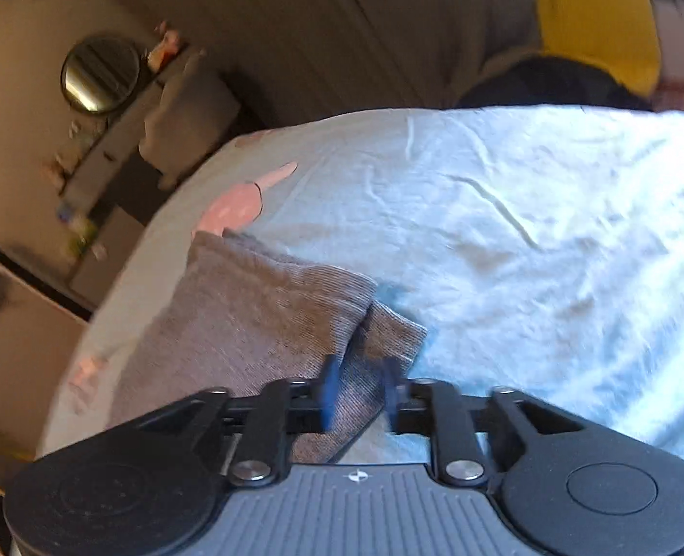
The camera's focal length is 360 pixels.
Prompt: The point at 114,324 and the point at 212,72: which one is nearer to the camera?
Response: The point at 114,324.

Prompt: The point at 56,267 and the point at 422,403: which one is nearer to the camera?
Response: The point at 422,403.

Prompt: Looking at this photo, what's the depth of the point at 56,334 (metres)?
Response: Approx. 1.44 m.

